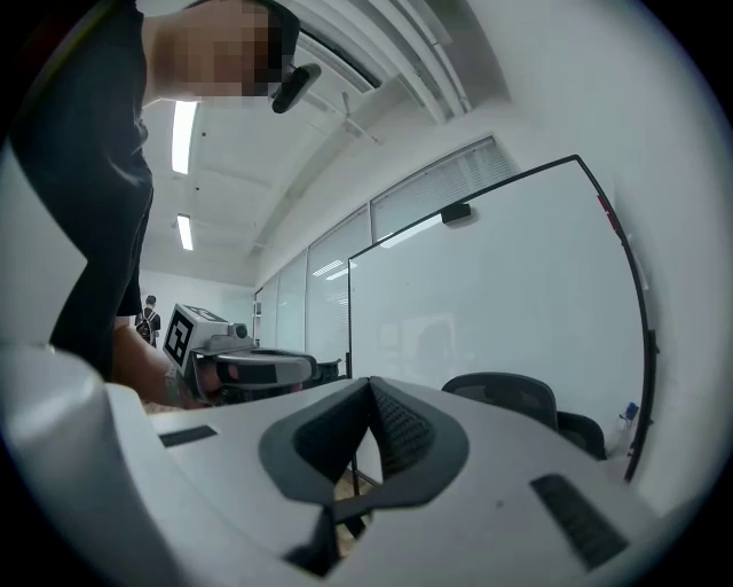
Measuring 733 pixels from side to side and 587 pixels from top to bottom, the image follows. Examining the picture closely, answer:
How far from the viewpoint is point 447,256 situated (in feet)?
2.04

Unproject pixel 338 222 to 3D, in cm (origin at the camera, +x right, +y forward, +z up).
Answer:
(-32.0, 178.0, 75.4)

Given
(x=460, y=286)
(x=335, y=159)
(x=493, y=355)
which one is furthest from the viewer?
(x=335, y=159)

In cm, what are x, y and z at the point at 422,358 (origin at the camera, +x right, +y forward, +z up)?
(21.6, 65.2, -26.2)

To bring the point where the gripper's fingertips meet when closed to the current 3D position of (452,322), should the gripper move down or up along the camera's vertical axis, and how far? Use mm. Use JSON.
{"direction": "down", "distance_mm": 54}

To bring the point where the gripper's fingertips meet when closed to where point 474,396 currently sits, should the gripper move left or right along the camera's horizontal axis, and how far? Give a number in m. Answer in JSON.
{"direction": "right", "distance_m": 0.294}

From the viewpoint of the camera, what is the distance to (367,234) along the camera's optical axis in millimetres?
1485

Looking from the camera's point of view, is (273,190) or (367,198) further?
(273,190)

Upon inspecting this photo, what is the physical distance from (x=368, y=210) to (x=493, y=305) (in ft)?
4.38

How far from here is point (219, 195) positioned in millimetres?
2191

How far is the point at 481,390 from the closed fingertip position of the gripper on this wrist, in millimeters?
457

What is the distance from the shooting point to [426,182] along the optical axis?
1120 millimetres

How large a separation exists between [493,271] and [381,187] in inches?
50.36

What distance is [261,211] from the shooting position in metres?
2.78

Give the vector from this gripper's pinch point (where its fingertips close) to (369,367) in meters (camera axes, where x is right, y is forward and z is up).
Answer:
(0.014, 0.759, -0.338)

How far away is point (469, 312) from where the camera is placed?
1.767 feet

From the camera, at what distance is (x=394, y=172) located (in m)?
1.31

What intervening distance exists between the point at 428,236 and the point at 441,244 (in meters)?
0.07

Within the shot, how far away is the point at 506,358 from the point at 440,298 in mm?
306

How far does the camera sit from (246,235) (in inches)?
136.02

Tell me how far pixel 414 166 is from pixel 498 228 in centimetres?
104.8

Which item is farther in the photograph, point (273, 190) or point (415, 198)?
point (273, 190)

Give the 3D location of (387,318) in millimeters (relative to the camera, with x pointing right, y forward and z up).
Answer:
(93, 816, -121)

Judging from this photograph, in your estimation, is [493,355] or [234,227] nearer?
[493,355]

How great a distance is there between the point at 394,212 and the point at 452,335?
1.08m

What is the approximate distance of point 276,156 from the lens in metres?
1.81

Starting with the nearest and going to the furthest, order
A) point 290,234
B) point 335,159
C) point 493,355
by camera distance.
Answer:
1. point 493,355
2. point 335,159
3. point 290,234
